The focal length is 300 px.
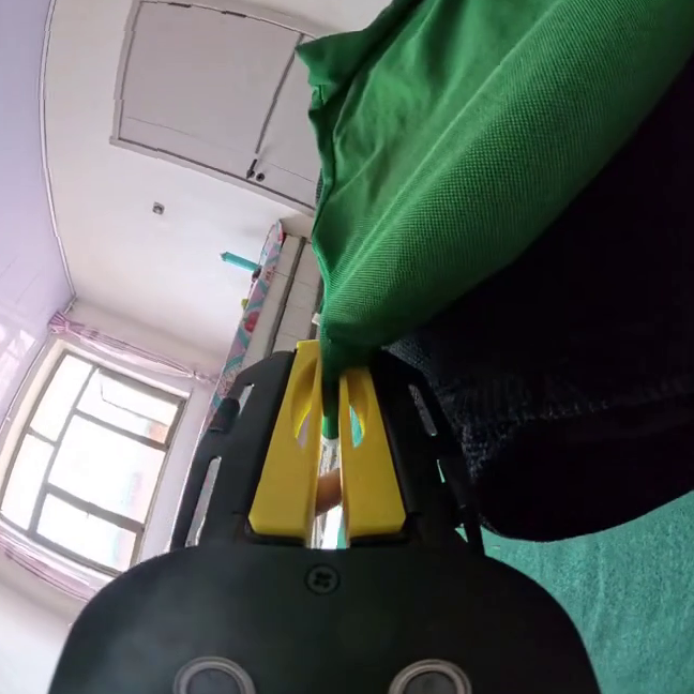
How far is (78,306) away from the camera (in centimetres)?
265.3

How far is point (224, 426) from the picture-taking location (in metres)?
0.08

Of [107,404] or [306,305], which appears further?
[107,404]

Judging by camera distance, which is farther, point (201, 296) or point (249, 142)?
point (201, 296)

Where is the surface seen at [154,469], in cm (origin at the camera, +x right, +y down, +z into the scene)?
(-203.3, 130.7, 265.1)

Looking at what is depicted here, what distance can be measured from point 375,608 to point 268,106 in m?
2.02

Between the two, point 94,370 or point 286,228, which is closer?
point 286,228

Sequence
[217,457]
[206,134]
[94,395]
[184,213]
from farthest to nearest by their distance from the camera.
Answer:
[94,395] > [184,213] > [206,134] > [217,457]

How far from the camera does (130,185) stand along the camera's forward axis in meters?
1.74

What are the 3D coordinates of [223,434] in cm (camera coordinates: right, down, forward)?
(-3.5, 2.5, 7.9)

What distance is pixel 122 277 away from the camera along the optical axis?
8.134 ft

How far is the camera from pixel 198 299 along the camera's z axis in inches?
106.55

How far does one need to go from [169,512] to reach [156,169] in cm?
301.1

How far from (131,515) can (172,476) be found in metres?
0.66

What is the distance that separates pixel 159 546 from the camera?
7.178 feet

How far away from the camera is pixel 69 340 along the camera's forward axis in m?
2.53

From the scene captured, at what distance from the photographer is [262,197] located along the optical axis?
6.233 feet

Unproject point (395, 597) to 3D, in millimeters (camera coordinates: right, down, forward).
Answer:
(9, 45, 43)

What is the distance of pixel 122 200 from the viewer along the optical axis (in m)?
1.83

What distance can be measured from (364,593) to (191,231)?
2.60 m

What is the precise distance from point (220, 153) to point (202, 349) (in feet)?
7.73

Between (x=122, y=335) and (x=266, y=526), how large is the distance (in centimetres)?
378.9

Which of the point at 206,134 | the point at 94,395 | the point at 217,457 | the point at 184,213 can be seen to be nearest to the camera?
the point at 217,457
